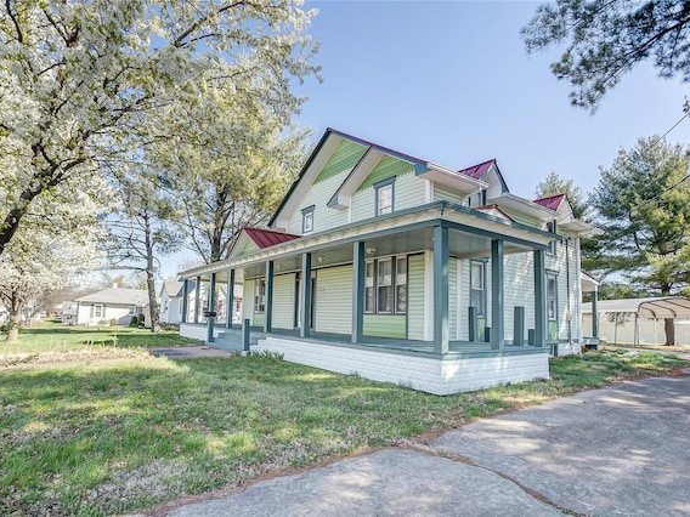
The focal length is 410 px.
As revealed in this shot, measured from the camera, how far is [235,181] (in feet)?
67.8

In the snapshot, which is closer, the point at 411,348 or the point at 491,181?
the point at 411,348

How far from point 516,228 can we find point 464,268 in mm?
2989

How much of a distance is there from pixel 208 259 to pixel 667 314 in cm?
2567

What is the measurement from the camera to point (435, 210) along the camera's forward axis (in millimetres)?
7291

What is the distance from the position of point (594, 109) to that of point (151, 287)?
22.7 metres

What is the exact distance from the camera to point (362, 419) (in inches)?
212

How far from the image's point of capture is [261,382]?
25.5ft

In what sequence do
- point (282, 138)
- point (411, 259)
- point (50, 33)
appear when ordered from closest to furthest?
point (50, 33) < point (411, 259) < point (282, 138)

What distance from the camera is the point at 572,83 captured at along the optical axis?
9.02m

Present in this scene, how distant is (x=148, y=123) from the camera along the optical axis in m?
5.48

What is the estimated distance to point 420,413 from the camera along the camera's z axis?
5831 millimetres

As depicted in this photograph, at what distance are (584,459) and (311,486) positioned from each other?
2958 millimetres

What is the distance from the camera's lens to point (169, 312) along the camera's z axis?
40.6 meters

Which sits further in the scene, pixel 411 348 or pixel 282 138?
pixel 282 138

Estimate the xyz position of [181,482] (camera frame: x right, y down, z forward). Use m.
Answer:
(-1.41, 1.94, 3.50)

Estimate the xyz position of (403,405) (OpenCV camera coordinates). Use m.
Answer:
(0.89, 2.22, 6.13)

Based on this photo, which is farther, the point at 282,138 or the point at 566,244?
the point at 282,138

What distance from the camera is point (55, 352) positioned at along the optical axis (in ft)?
38.4

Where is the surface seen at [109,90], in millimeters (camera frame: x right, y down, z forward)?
(-2603, -1863, 4476)

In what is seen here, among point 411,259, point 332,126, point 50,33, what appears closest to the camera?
point 50,33

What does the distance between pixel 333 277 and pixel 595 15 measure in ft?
31.3

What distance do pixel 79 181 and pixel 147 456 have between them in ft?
13.5
